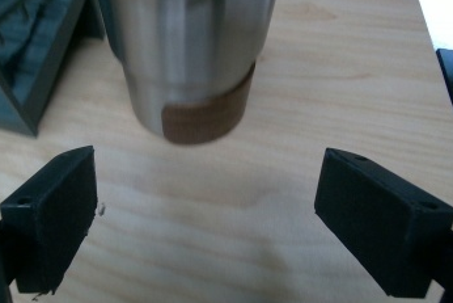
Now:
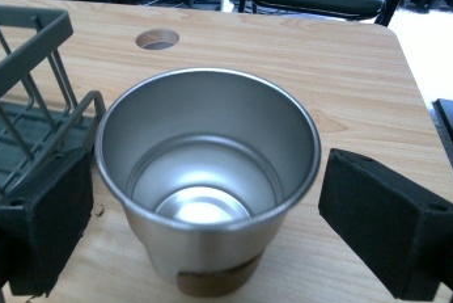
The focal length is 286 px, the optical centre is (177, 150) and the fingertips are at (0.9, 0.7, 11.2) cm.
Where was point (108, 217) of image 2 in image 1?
[96, 86]
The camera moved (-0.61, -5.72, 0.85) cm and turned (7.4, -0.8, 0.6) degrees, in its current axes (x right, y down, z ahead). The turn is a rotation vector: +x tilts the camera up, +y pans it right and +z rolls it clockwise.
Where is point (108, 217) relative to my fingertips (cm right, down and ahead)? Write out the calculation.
Same point in image 1: (96, 86)
Lens distortion: small
With the camera's turn undone = (96, 86) rotated by (-7.4, 0.8, -0.6) degrees = (101, 125)
Shift in y = 125 − 217 = -92 px
Pixels from centre = 125 − 150 = -25 px
Depth = (focal length × move down − pixels from centre × move ahead) ÷ shift = (286 × (-5.72) − (-25) × 0.85) ÷ (-92) = (-1635.92 − (-21.25)) ÷ (-92) = -1614.67 ÷ (-92) = 17.6 cm
Right of the camera = (x − centre x) × depth ÷ focal length = (108 − 177) × 17.6 ÷ 286 = -4.2 cm
Down from the camera = (y − centre y) × depth ÷ focal length = (217 − 150) × 17.6 ÷ 286 = 4.1 cm
Offset = (right, down, depth) − fingertips = (-4.2, 4.1, 17.6) − (0.9, 0.7, 11.2) = (-5.1, 3.4, 6.4) cm
Would the fingertips close on that exact spot? no
